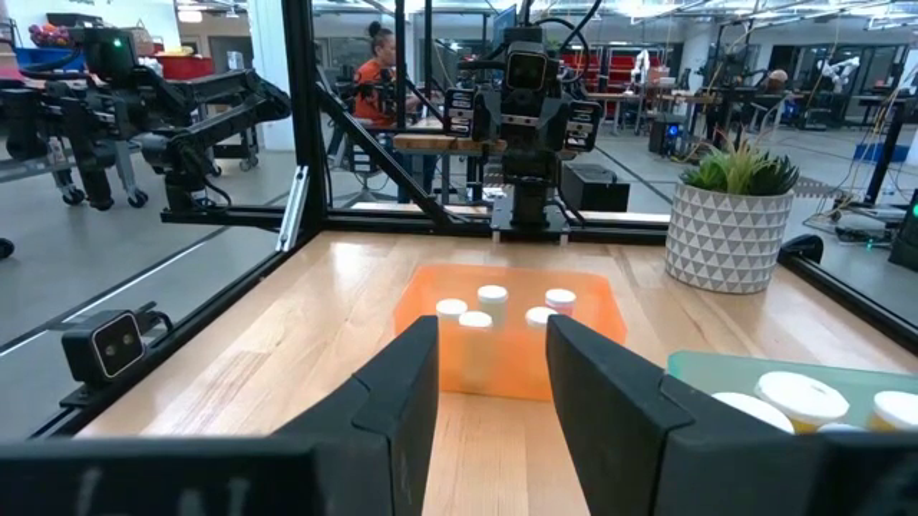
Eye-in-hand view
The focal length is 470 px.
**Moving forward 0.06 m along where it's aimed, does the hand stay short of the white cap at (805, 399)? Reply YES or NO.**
YES

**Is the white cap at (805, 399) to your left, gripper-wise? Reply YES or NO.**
NO

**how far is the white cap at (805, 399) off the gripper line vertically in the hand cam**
0.12 m down

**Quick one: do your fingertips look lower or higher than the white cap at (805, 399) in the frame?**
higher

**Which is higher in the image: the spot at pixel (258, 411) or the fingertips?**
the fingertips

